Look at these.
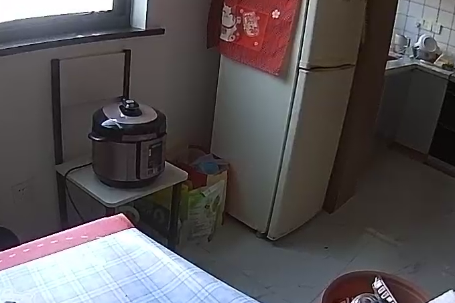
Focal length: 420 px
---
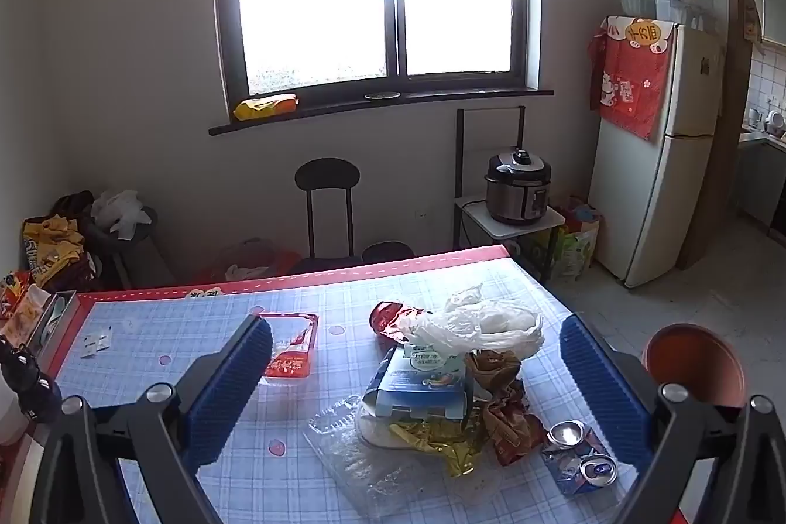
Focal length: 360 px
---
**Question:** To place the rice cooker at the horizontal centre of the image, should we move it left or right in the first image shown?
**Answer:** right

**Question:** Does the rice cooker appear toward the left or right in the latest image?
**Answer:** right

